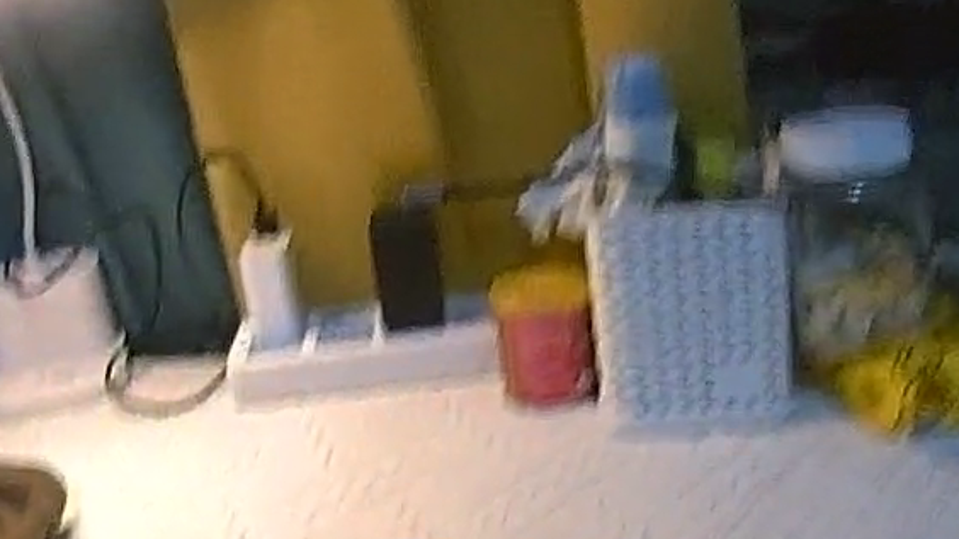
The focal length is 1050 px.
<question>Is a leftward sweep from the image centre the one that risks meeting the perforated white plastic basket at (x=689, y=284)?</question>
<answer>no</answer>
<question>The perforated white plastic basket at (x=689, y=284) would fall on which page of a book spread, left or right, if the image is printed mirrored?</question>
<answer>left</answer>
